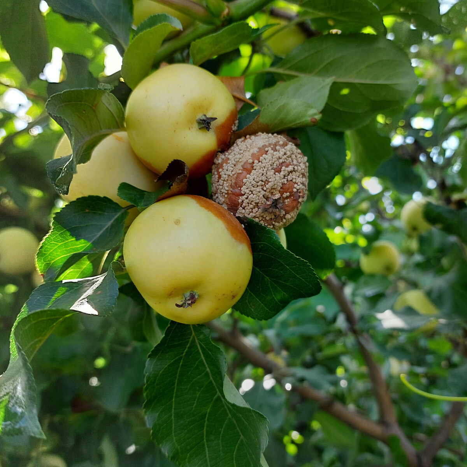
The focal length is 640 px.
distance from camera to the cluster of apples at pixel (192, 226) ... 29.5 centimetres
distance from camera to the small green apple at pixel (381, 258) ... 80.2 centimetres
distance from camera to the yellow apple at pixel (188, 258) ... 29.0 centimetres
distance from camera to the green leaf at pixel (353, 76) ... 38.5 centimetres
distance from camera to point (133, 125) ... 32.2 centimetres
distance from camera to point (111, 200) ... 33.1 centimetres
